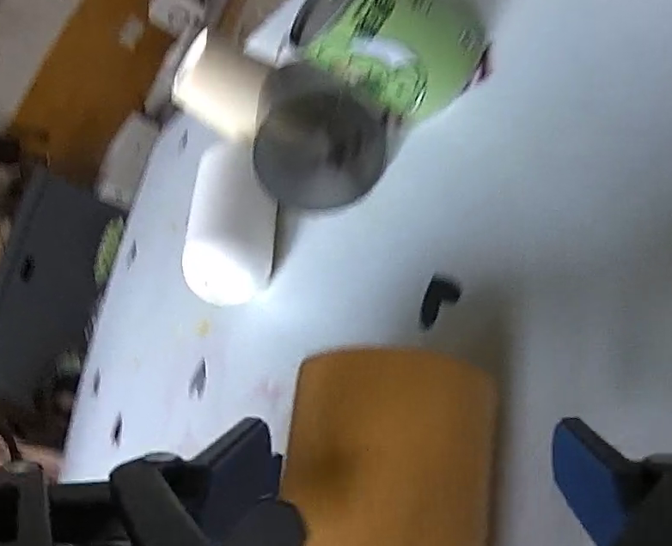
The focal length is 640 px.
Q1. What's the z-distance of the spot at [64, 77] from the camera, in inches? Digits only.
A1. 93.5

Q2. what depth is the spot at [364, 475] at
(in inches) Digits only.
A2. 6.7

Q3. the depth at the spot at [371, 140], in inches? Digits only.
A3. 13.1

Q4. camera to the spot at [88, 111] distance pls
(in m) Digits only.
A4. 2.403

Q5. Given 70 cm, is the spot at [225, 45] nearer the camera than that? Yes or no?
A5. yes

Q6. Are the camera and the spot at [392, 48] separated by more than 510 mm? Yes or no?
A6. no

